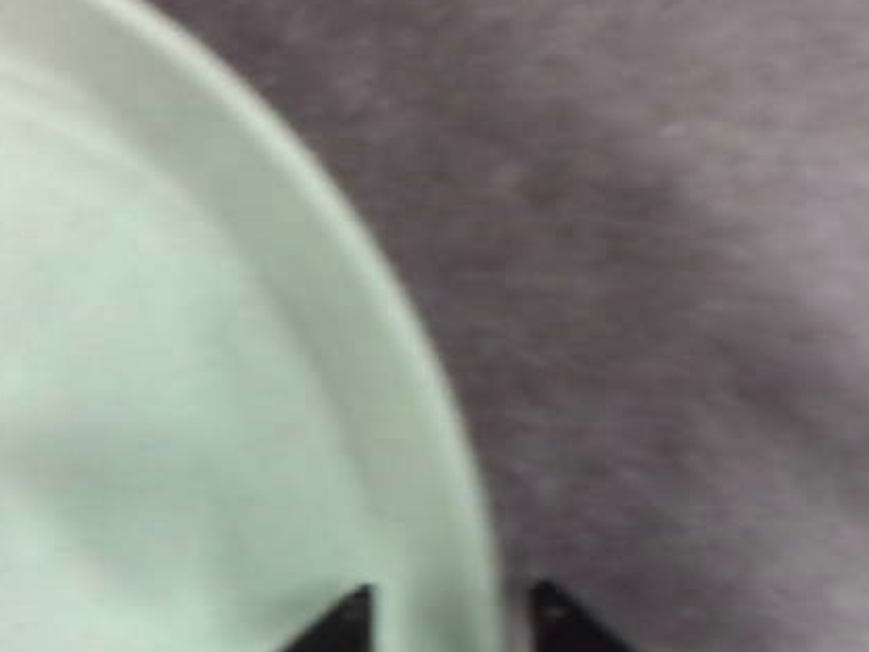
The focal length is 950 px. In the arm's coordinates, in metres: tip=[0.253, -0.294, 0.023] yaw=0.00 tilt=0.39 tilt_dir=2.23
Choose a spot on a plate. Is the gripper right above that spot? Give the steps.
Plate: pixel (115, 402)
Where the gripper would land: (453, 614)
Error right in the picture ≈ -0.059 m
Error up in the picture ≈ 0.030 m
Picture right, in the arm's axes = (cos(yaw), sin(yaw)) = (cos(0.00), sin(0.00)) = (1.000, 0.000)
Picture up, in the arm's axes = (-sin(yaw), cos(yaw)) = (0.000, 1.000)
Move = error right × picture right + error up × picture up = -0.059 × (1.000, 0.000) + 0.030 × (0.000, 1.000) = (-0.059, 0.030) m
Goal = tip + move = (0.253, -0.294) + (-0.059, 0.030) = (0.194, -0.264) m
Distance to move = √((-0.059)² + 0.030²) = 0.066 m
Lined up (within 0.02 m)? 0.066 ≥ 0.02, so no
